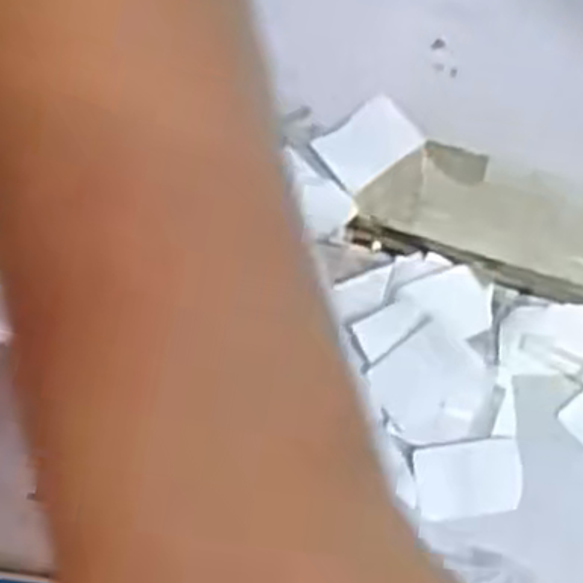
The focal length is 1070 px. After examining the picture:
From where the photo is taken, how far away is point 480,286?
1.002 ft

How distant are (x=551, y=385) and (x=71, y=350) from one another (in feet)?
0.552

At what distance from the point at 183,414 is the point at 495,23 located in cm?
20.9

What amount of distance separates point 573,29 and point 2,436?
20.7 cm

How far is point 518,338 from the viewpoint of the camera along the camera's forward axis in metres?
0.305

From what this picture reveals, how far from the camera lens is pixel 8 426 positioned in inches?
11.74

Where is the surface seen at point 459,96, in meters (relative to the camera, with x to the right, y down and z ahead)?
(0.051, -0.059, 0.326)

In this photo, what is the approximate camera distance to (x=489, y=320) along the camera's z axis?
307 millimetres

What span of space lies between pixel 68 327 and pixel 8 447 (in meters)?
0.131

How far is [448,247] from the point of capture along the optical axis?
1.009 ft

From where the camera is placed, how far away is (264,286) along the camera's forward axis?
0.180 meters

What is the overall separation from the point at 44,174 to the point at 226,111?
0.108ft

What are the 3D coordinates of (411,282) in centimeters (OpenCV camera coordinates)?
(3.4, -0.2, 30.4)

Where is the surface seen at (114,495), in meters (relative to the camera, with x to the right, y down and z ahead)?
(-0.027, 0.031, 0.163)

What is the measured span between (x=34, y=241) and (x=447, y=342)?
146mm

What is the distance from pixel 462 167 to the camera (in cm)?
31.6

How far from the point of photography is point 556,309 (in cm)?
30.5

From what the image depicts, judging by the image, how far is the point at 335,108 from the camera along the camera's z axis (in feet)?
1.076
